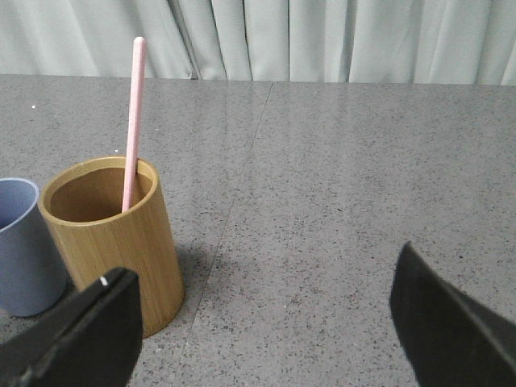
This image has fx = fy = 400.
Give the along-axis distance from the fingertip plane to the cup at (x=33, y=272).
About 180 millimetres along the axis.

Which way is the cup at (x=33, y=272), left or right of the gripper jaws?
Left, no doubt.

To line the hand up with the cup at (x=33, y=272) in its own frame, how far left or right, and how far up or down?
It's 184 millimetres to the left and 110 millimetres down.

